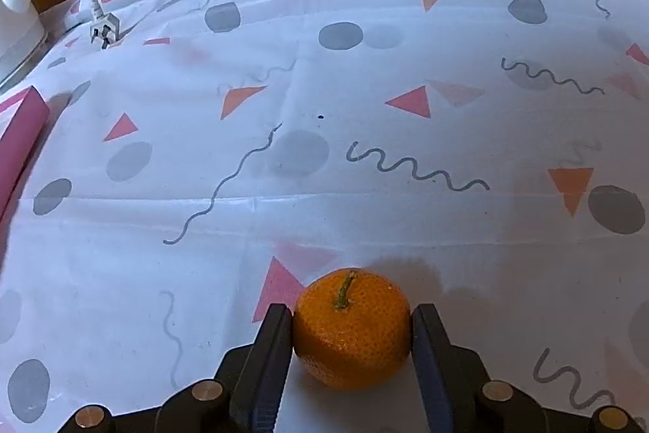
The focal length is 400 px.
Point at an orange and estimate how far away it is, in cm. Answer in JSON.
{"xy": [350, 333], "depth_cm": 11.0}
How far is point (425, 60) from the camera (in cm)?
23.6
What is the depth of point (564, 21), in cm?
24.3
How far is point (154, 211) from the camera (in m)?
0.182
